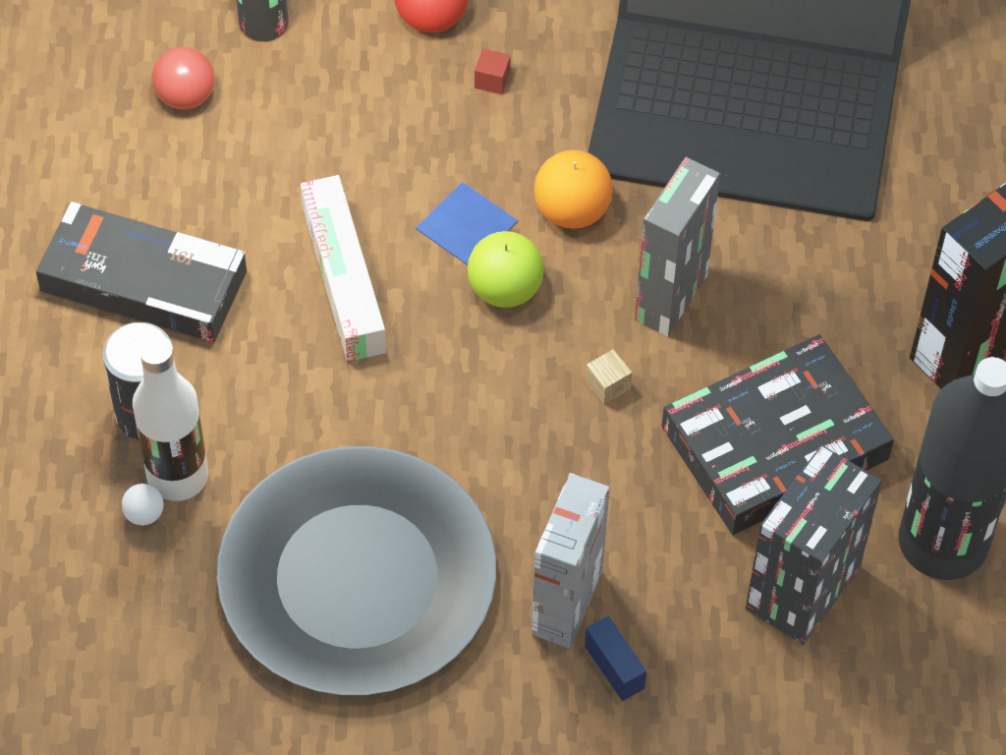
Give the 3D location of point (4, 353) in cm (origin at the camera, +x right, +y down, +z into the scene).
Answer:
(-49.7, -2.4, 289.5)

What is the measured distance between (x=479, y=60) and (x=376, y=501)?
52.3cm

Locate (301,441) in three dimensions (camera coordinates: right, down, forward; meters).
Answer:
(-0.198, 0.063, 2.846)

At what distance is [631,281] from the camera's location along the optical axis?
9.667 feet

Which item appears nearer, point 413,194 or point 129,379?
point 129,379

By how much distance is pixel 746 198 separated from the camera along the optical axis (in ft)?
9.815

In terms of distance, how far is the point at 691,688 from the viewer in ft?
8.904

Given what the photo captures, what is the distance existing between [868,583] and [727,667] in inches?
6.49

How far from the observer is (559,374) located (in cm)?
288.9

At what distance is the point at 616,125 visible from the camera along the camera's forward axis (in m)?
3.032

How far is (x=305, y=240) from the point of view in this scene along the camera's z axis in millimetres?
2968

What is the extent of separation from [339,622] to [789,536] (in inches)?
17.39

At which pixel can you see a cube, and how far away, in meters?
[492,71], 3.043 meters

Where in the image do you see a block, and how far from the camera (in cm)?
(615, 658), 268.6 cm

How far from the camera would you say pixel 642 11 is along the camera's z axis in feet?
10.150

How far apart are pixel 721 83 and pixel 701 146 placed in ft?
0.279

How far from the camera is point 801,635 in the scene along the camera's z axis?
272.6 centimetres

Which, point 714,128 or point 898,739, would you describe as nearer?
point 898,739
